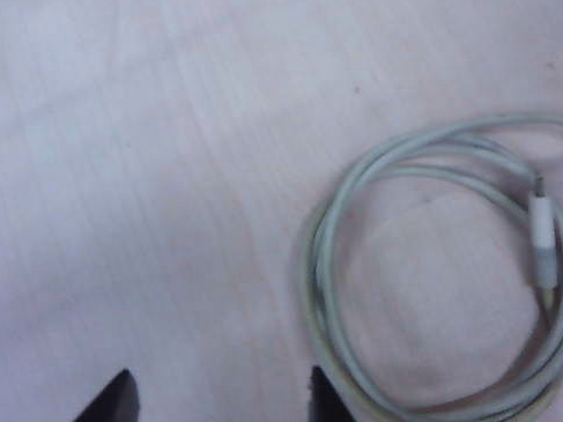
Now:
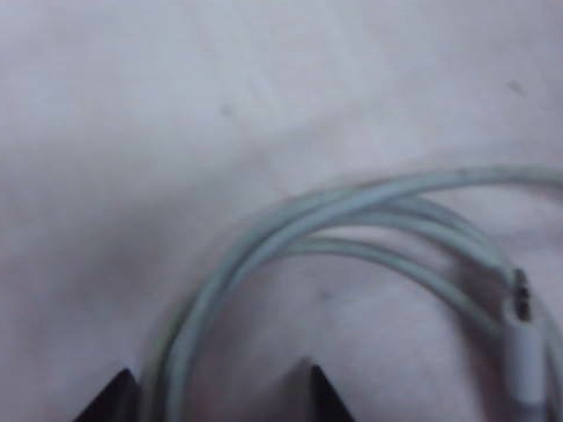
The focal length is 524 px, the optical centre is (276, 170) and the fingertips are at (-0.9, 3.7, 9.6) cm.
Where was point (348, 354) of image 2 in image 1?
[436, 236]
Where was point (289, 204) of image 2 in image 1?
[395, 138]
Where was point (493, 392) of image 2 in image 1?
[529, 260]
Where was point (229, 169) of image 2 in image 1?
[361, 126]
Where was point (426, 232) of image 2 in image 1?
[480, 157]
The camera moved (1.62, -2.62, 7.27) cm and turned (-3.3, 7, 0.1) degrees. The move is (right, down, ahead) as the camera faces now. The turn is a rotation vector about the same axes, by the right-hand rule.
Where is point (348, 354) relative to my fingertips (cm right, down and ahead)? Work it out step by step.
Same point in image 1: (436, 236)
Lens distortion: small
Corrected for the turn = (436, 236) rotated by (3.3, -7, -0.1) degrees = (368, 204)
Disparity in y = 204 − 354 = -150 px
Pixels from centre = 204 − 170 = 34 px
Depth = (focal length × move down − pixels from centre × move ahead) / disparity = (524 × (-2.62) − 34 × 7.27) / (-150) = (-1372.88 − 247.18) / (-150) = -1620.06 / (-150) = 10.8 cm
Right of the camera = (x − centre x) × depth / focal length = (348 − 276) × 10.8 / 524 = 1.5 cm
Down from the camera = (y − centre y) × depth / focal length = (354 − 170) × 10.8 / 524 = 3.8 cm
Offset = (right, down, depth) − fingertips = (1.5, 3.8, 10.8) − (-0.9, 3.7, 9.6) = (2.4, 0.1, 1.2) cm
Is that point where the fingertips would close? maybe
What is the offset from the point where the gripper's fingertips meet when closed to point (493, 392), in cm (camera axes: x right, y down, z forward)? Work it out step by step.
Same point in image 1: (529, 260)
Lens distortion: small
Corrected for the turn = (529, 260) rotated by (3.3, -7, -0.1) degrees = (453, 225)
Disparity in y = 225 − 392 = -167 px
Pixels from centre = 225 − 170 = 55 px
Depth = (focal length × move down − pixels from centre × move ahead) / disparity = (524 × (-2.62) − 55 × 7.27) / (-167) = (-1372.88 − 399.85) / (-167) = -1772.73 / (-167) = 10.6 cm
Right of the camera = (x − centre x) × depth / focal length = (493 − 276) × 10.6 / 524 = 4.4 cm
Down from the camera = (y − centre y) × depth / focal length = (392 − 170) × 10.6 / 524 = 4.5 cm
Offset = (right, down, depth) − fingertips = (4.4, 4.5, 10.6) − (-0.9, 3.7, 9.6) = (5.3, 0.8, 1.0) cm
Is that point where the fingertips would close? no
